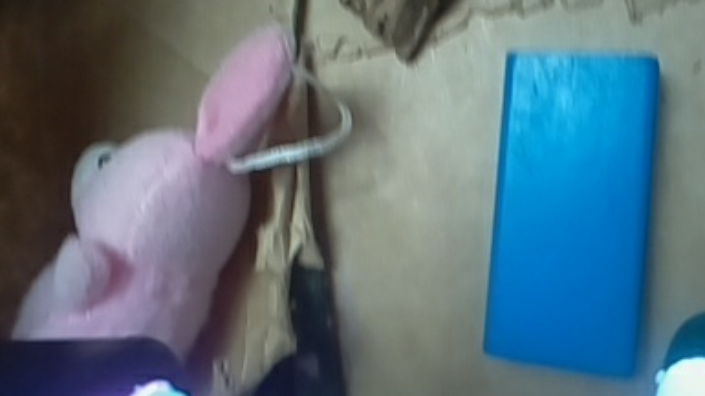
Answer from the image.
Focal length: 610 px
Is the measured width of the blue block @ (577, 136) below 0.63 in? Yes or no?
No
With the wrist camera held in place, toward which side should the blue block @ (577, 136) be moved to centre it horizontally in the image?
Left
